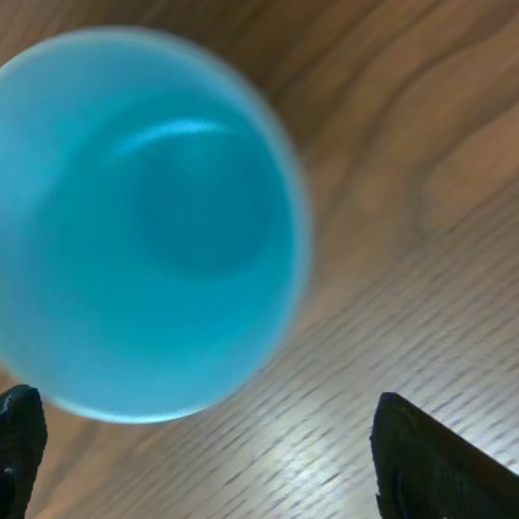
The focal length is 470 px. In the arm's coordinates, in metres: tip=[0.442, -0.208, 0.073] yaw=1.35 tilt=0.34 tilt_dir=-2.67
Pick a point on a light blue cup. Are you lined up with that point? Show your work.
Light blue cup: pixel (121, 196)
Going straight down, the gripper lands at: (204, 421)
Offset right in the picture ≈ -0.044 m
Offset up in the picture ≈ 0.044 m
Picture right, in the arm's axes = (cos(yaw), sin(yaw)) = (cos(1.35), sin(1.35)) = (0.219, 0.976)
Picture up, in the arm's axes = (-sin(yaw), cos(yaw)) = (-0.976, 0.219)
Move = offset right · picture right + offset up · picture up = -0.044 · (0.219, 0.976) + 0.044 · (-0.976, 0.219) = (-0.053, -0.033) m
Target = tip + move = (0.442, -0.208) + (-0.053, -0.033) = (0.389, -0.241) m
Length of the move = √((-0.053)² + (-0.033)²) = 0.062 m
Lined up (within 0.02 m)? 0.062 ≥ 0.02, so no
